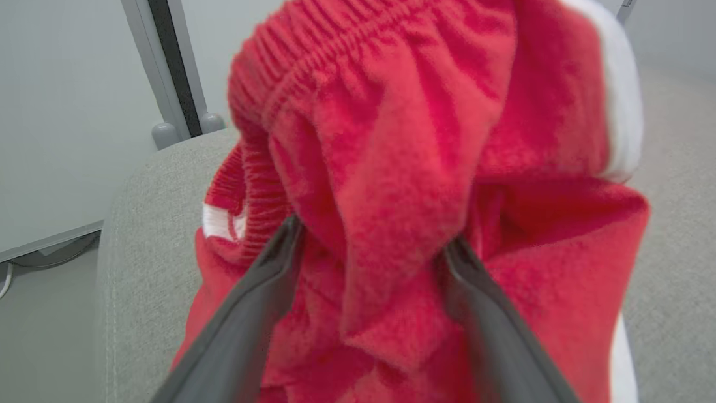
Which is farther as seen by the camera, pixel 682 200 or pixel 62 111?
pixel 62 111

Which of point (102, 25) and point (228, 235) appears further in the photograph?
point (102, 25)

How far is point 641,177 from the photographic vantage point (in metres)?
0.284

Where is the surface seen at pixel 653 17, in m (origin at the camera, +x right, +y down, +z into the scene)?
(0.745, -0.468, 0.741)

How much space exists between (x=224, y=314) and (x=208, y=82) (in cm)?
58.4

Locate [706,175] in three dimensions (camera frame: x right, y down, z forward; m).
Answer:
(0.360, -0.027, 0.297)

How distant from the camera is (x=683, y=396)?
14.8cm

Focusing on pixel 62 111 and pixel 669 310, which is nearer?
pixel 669 310

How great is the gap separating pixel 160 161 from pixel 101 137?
12.40 inches

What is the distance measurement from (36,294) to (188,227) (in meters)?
0.588

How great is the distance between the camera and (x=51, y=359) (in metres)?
0.487

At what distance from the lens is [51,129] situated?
18.80 inches

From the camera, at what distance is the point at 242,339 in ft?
0.221

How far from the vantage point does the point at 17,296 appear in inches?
22.11

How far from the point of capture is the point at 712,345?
0.552 ft

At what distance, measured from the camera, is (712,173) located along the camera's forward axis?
0.305 m

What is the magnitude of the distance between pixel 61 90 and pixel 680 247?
0.736 meters
